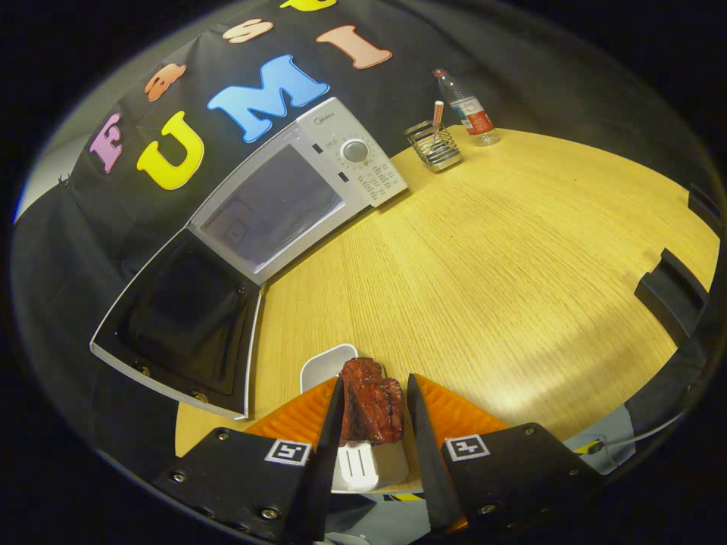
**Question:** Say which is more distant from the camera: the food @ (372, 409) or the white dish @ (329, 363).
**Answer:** The white dish is further.

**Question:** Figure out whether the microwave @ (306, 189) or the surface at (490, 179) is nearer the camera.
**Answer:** Going with the surface at (490, 179).

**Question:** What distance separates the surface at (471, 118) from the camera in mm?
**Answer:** About 347 millimetres from the camera.

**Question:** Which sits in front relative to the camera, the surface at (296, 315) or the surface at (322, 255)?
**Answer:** The surface at (296, 315).

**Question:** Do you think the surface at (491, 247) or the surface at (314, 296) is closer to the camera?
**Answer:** Should be the surface at (491, 247).

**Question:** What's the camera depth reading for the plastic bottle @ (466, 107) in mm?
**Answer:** 330 millimetres or so.

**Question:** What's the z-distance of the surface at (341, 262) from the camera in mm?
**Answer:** 384 millimetres or so.

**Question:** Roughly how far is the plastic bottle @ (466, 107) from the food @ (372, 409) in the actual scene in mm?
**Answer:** It comes to 522 millimetres.

